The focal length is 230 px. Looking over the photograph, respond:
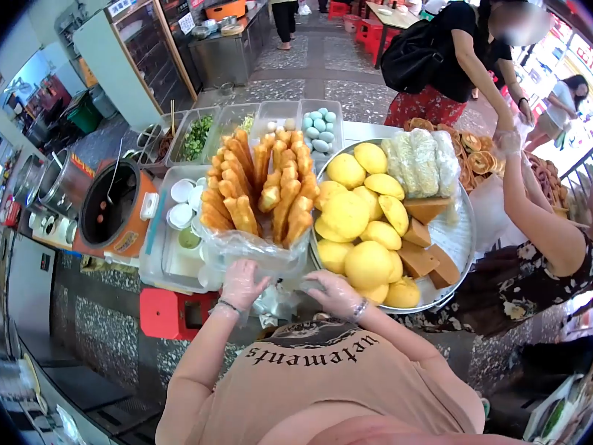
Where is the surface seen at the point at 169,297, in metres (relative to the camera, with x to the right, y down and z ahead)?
(-0.662, 0.384, 1.010)

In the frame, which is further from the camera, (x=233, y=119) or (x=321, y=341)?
(x=233, y=119)

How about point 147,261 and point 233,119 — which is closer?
point 147,261

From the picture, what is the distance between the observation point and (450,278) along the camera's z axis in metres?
0.465

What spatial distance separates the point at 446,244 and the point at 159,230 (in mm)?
983

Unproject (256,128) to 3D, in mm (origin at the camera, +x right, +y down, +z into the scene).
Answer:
(-153, -355, 800)

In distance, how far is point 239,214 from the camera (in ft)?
1.957

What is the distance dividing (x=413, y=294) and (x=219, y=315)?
454 millimetres

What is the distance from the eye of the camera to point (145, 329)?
93.6 centimetres

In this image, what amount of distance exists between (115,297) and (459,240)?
2.391m

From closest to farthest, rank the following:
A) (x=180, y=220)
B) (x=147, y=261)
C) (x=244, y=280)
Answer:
(x=244, y=280)
(x=147, y=261)
(x=180, y=220)

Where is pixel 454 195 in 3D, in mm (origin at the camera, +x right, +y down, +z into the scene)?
(464, -83, 549)

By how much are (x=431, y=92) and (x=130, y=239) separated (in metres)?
1.418

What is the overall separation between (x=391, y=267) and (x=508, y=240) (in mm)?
681

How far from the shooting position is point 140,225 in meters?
0.675

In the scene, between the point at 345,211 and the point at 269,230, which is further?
the point at 269,230

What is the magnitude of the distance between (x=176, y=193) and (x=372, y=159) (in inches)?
27.49

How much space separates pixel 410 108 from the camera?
3.236 feet

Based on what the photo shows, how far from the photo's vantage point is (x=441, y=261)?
491 mm

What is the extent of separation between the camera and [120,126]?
2248mm

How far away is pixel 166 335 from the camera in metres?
0.957

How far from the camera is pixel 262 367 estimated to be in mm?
255

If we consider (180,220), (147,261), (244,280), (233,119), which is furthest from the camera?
(233,119)
